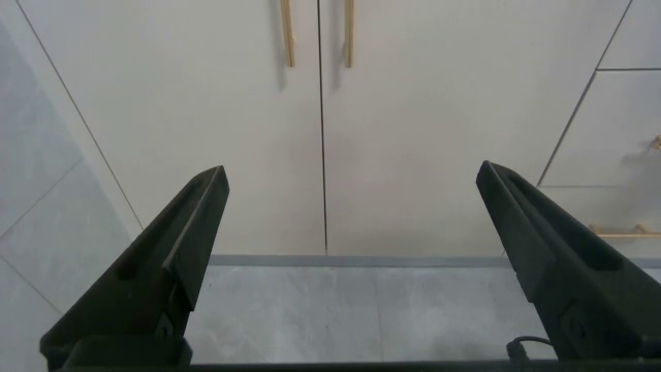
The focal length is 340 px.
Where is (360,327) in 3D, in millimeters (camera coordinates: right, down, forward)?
(70, 290, 701)

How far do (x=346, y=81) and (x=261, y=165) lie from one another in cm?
20.0

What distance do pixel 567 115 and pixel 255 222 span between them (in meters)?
0.553

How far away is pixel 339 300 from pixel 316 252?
0.434 ft

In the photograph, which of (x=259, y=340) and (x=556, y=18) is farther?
(x=259, y=340)

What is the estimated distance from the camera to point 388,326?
0.702m

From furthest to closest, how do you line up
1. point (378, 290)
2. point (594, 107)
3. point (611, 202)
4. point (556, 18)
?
point (378, 290) > point (611, 202) > point (594, 107) > point (556, 18)

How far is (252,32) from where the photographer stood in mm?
418

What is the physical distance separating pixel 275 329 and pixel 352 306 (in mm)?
174

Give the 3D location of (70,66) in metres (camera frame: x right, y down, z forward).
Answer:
(-0.355, -0.171, 0.450)

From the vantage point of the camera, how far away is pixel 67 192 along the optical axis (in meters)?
0.530

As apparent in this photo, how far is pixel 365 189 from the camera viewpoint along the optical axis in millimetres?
587

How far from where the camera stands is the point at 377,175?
566 millimetres

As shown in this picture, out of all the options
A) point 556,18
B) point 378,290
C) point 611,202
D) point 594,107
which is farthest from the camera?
point 378,290

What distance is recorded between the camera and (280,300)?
0.744m

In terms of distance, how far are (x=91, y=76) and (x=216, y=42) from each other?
193 millimetres

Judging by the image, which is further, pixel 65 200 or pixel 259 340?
pixel 259 340

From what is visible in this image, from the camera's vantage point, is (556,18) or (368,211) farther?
(368,211)

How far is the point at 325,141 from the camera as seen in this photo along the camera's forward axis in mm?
523

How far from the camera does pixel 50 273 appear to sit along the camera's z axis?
0.507 meters

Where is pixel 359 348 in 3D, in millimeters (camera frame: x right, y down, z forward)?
(65, 323, 672)

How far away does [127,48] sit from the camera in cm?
43.3

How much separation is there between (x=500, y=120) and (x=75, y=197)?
2.277 ft
